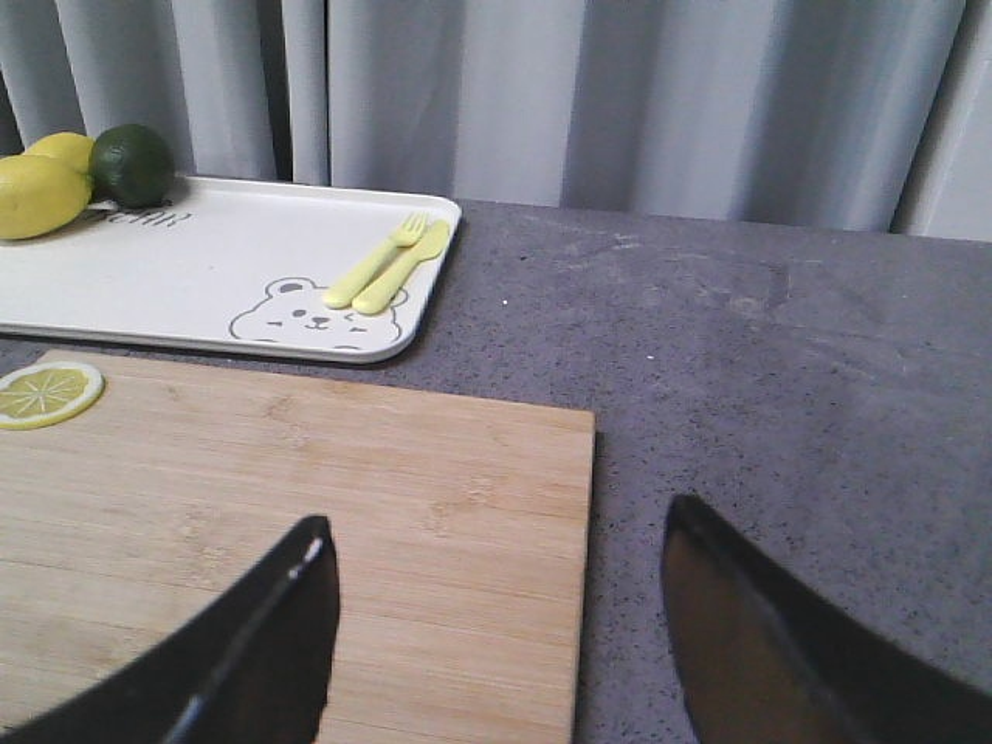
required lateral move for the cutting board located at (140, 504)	left
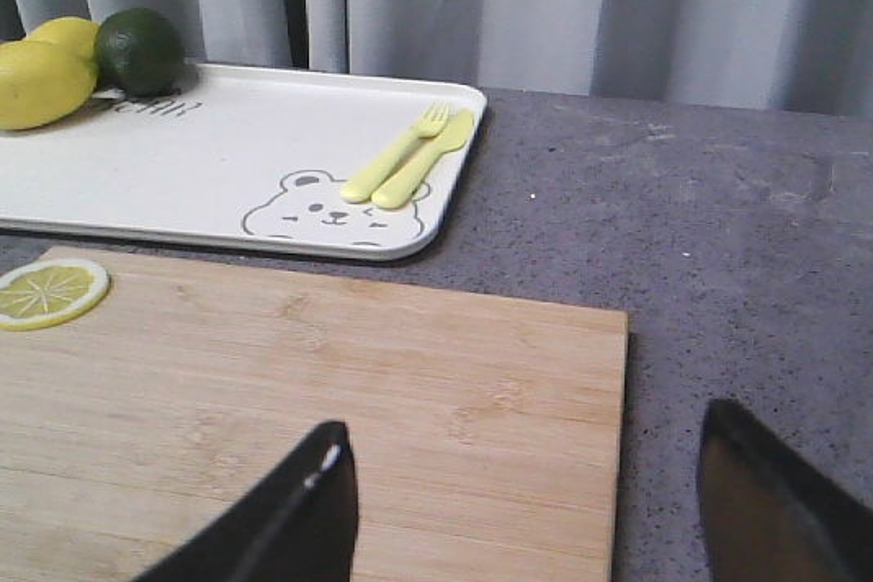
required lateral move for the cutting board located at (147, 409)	left
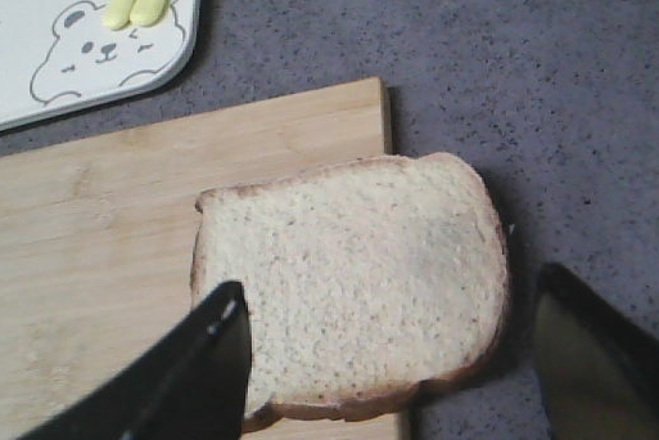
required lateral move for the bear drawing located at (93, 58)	left
